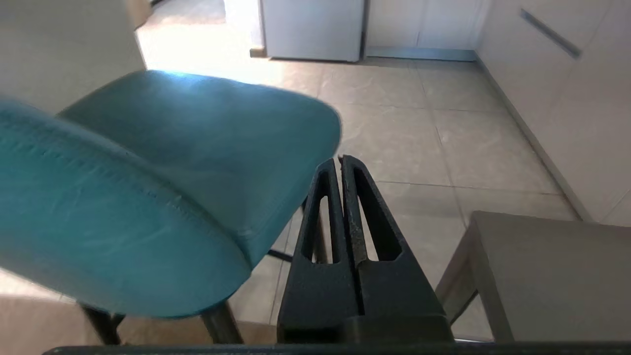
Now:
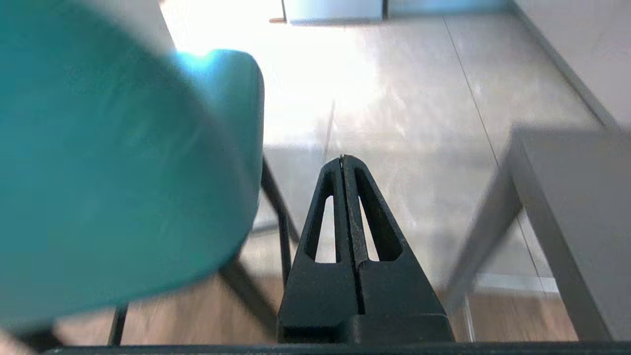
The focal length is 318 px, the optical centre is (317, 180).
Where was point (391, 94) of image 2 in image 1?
[364, 135]
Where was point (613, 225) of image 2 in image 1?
[557, 327]
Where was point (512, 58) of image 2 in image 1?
[477, 110]
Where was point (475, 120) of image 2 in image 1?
[442, 168]
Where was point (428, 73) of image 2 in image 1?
[400, 118]
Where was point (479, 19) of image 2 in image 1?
[449, 70]
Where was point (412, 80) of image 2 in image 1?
[384, 123]
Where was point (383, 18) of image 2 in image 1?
[360, 60]
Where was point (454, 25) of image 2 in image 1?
[425, 73]
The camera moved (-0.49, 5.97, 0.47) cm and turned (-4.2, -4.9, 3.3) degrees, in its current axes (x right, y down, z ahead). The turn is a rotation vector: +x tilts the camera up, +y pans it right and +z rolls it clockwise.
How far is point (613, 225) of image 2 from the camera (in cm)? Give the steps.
In image 1: (557, 327)
Lens distortion: small
With the camera's turn undone = (557, 327) rotated by (4.2, 4.9, -3.3) degrees = (602, 294)
Disparity in y = 294 - 225 = 69 px
Pixels from centre = 294 - 180 = 114 px
Depth = (focal length × move down - pixels from centre × move ahead) / disparity = (318 × 5.97 - 114 × 0.47) / 69 = (1898.46 - 53.58) / 69 = 1844.88 / 69 = 26.7 cm
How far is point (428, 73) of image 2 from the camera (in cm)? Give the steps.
In image 1: (400, 118)
Lens distortion: small
With the camera's turn undone = (400, 118) rotated by (4.2, 4.9, -3.3) degrees = (427, 86)
Disparity in y = 86 - 73 = 13 px
Pixels from centre = 86 - 180 = -94 px
Depth = (focal length × move down - pixels from centre × move ahead) / disparity = (318 × 5.97 - (-94) × 0.47) / 13 = (1898.46 - (-44.18)) / 13 = 1942.64 / 13 = 149.4 cm
